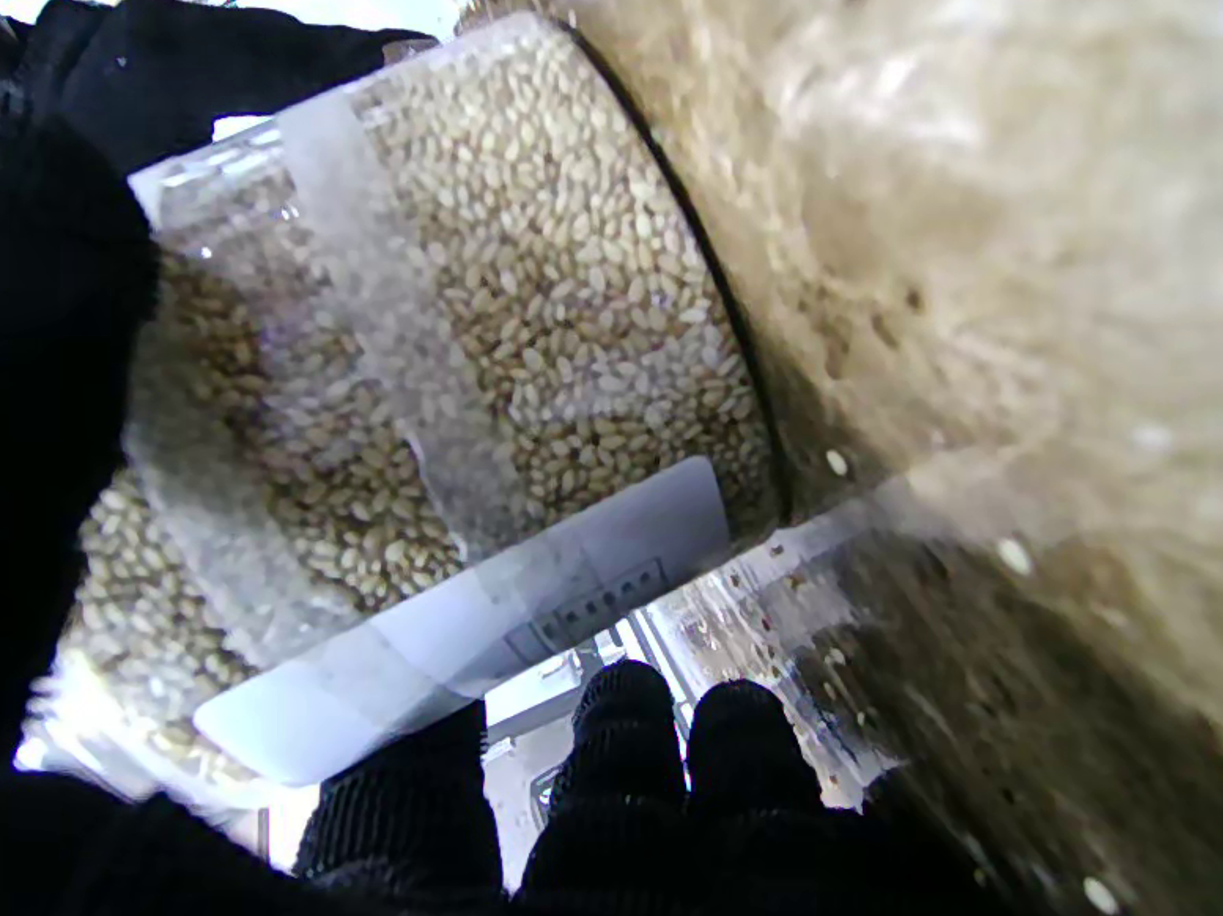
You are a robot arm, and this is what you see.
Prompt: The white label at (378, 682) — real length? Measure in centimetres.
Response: 5.5cm

